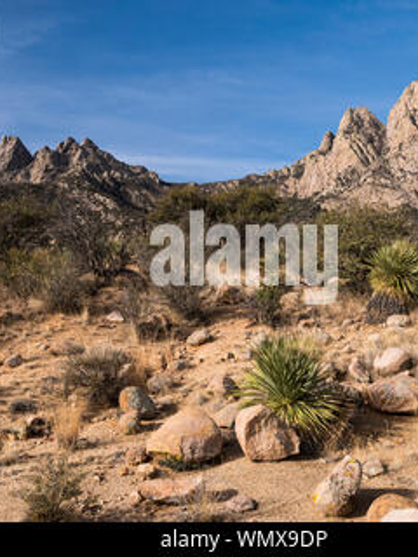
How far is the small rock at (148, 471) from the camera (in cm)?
497.3
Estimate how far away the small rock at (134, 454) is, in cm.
527.0
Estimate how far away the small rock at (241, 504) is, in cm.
421.9
